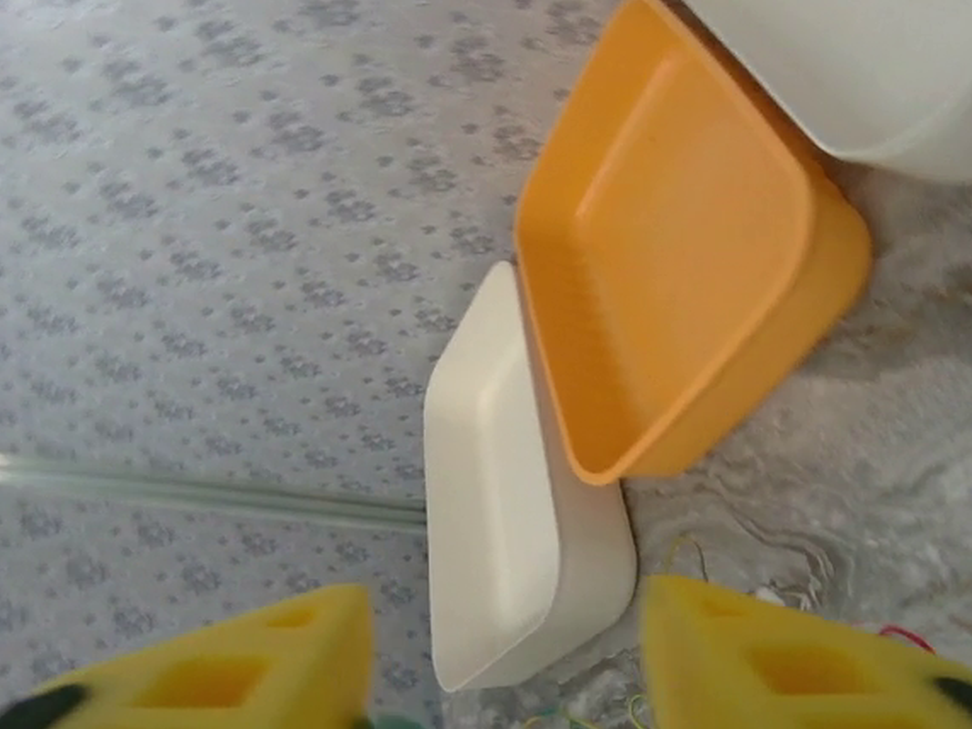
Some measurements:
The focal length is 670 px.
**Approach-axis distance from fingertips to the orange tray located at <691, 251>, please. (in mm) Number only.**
418

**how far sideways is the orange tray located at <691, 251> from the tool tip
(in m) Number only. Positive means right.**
0.146

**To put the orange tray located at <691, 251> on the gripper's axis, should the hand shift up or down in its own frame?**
down

